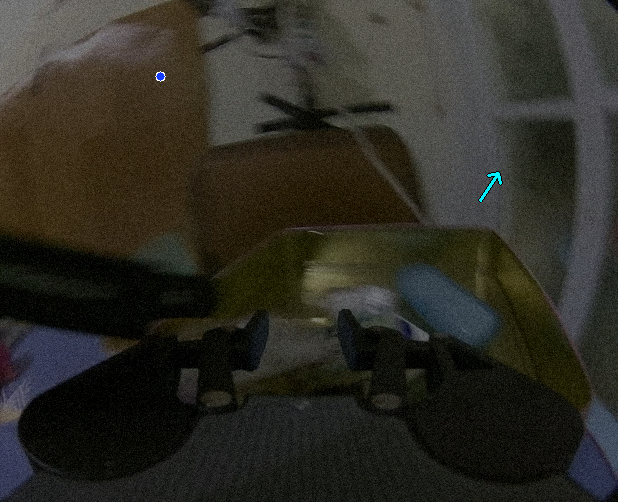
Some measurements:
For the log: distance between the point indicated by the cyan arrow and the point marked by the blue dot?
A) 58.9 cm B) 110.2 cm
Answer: A
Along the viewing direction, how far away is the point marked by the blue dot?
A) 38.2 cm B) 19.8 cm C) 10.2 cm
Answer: A
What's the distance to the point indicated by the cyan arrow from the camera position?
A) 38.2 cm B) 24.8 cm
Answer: A
